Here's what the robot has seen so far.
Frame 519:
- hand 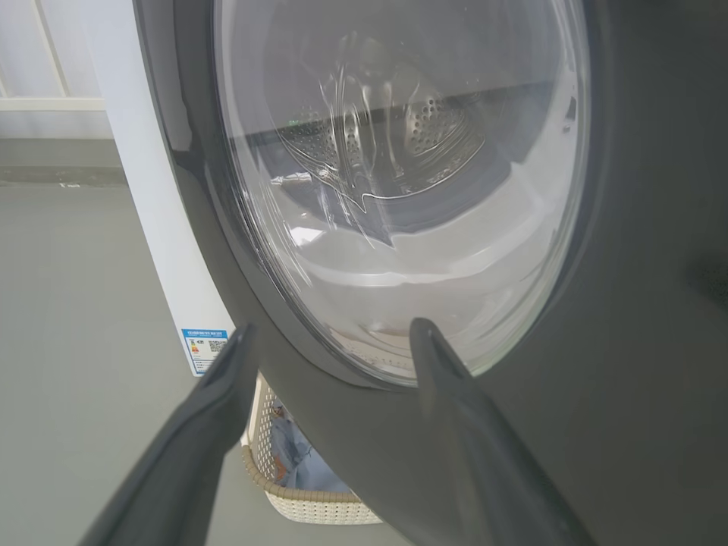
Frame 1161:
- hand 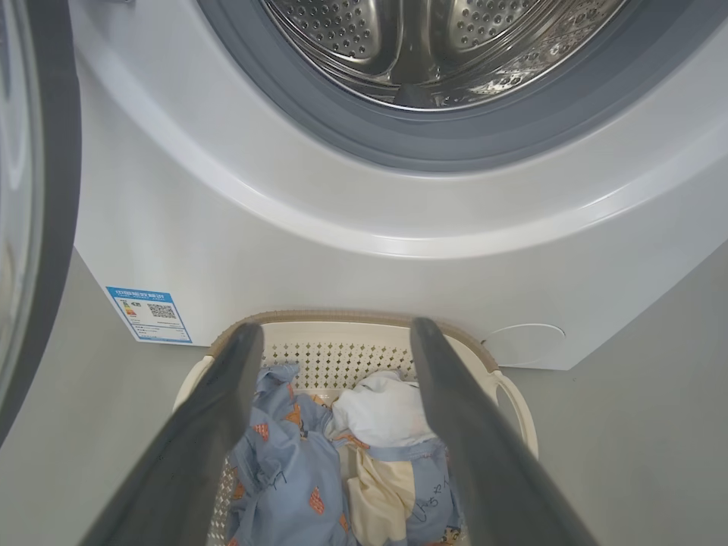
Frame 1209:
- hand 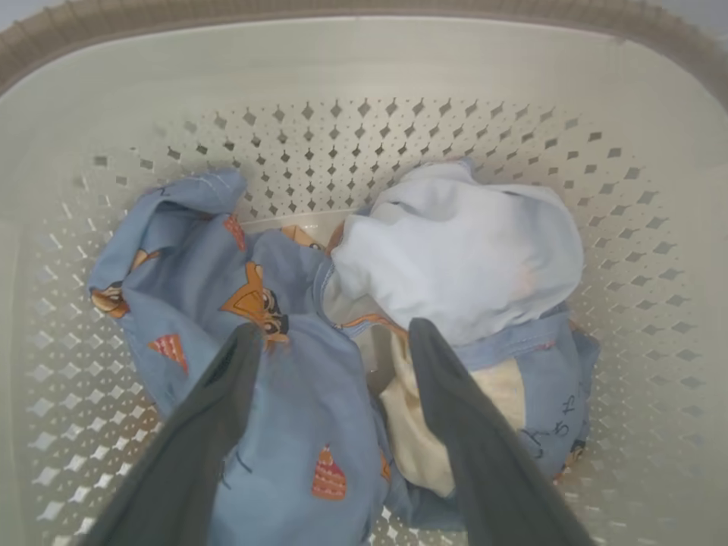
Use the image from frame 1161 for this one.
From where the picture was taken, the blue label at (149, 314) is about 15.9 inches away.
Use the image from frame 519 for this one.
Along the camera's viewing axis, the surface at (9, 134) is 44.5 inches out.
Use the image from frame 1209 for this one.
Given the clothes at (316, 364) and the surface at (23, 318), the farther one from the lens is the clothes at (316, 364).
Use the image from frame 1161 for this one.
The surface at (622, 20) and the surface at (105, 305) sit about 24.2 inches from each other.
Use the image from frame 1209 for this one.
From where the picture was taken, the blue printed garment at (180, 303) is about 5.8 inches away.
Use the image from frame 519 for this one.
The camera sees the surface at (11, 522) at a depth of 16.9 inches.
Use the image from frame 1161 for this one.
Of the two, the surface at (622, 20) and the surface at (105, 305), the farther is the surface at (105, 305).
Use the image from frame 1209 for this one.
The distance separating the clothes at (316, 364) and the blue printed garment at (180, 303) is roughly 2.5 inches.
